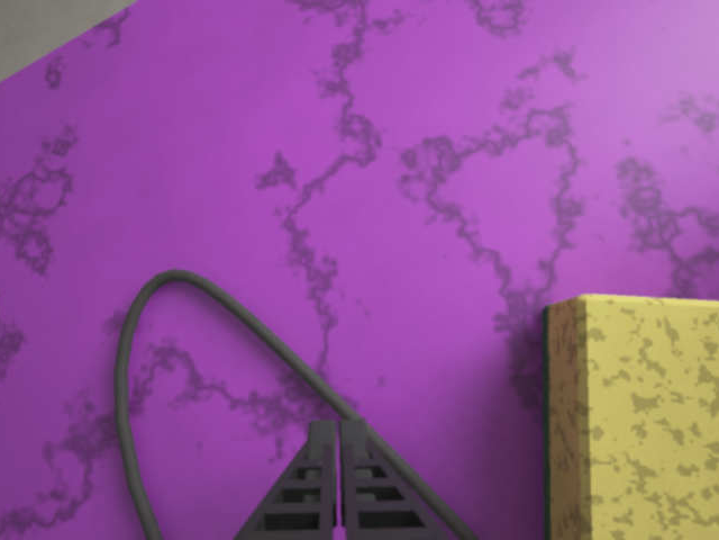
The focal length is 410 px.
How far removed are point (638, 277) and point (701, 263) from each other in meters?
0.02

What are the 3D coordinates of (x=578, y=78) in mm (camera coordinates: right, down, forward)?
(89, -79, 176)

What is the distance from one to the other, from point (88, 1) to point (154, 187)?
1.53m

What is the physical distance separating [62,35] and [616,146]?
5.327 ft

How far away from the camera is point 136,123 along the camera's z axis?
192 millimetres

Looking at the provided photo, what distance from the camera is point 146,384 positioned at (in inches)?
6.63

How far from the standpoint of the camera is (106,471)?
16.3 cm

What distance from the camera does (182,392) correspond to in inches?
6.55

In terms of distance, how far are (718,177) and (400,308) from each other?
0.423 ft

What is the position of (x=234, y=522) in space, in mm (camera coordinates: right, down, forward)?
(-48, 97, 155)

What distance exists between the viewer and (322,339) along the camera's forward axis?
6.50 inches

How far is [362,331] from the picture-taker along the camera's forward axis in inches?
6.47

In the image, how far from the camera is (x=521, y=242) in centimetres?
16.5

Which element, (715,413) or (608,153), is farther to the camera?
(608,153)

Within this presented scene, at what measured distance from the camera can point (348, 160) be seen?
0.586 ft
